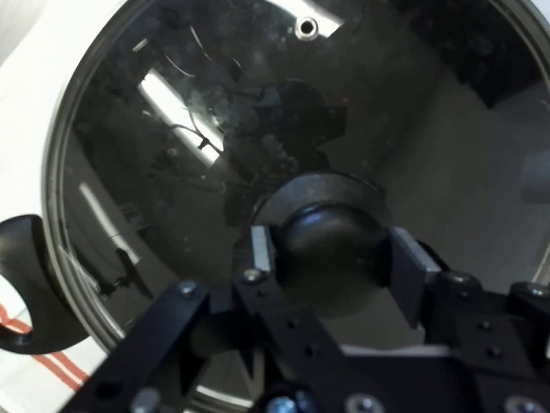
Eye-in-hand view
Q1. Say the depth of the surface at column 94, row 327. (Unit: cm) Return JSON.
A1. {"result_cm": 20.9}

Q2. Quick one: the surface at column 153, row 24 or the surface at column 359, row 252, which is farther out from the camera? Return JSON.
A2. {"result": "surface at column 153, row 24"}

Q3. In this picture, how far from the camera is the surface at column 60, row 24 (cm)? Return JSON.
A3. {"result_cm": 27.1}

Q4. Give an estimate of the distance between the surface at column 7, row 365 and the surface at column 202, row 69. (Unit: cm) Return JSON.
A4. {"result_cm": 35.7}

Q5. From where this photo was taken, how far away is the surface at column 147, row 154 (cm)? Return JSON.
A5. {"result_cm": 19.4}

